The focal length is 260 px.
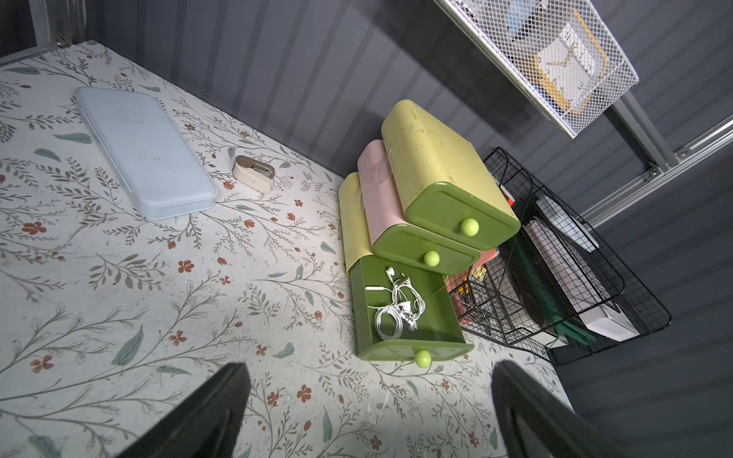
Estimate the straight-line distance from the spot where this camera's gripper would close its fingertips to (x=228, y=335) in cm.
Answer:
25.3

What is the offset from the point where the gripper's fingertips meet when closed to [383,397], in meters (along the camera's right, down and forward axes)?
(0.023, 0.163, 0.252)

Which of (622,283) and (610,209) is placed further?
(610,209)

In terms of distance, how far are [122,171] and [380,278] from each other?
0.384 meters

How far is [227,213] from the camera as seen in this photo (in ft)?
1.246

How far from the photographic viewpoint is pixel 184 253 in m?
0.312

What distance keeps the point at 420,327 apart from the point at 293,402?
0.247m

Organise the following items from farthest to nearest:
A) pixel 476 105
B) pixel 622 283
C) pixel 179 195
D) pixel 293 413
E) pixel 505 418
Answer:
1. pixel 622 283
2. pixel 476 105
3. pixel 179 195
4. pixel 293 413
5. pixel 505 418

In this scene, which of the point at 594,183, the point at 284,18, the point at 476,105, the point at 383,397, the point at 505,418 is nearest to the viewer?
the point at 505,418

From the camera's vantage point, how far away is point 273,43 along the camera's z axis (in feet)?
1.536

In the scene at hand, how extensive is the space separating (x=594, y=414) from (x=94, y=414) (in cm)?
89.5

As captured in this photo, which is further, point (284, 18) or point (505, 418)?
point (284, 18)

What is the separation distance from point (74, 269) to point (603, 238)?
3.456ft

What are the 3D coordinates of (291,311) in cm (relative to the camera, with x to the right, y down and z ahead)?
(-10.1, 10.5, 34.5)

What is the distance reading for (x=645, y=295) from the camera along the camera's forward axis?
599 millimetres

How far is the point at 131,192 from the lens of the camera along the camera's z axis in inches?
11.80

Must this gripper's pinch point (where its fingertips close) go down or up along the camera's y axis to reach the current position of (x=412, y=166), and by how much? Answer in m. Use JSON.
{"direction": "up", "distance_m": 0.127}

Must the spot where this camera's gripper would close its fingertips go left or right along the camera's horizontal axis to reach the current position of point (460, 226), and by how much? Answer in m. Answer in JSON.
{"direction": "right", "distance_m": 0.132}

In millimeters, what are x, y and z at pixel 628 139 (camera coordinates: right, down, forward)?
(621, -198, 607)

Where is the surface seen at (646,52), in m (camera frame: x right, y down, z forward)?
(0.533, -0.314, 0.487)

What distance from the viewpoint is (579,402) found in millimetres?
632

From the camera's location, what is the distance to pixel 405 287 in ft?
1.614

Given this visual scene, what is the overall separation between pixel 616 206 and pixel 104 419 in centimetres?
104.9

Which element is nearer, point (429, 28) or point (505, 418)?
point (505, 418)

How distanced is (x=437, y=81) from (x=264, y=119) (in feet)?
1.219

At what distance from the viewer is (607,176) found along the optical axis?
2.213 ft

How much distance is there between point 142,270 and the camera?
27.7cm
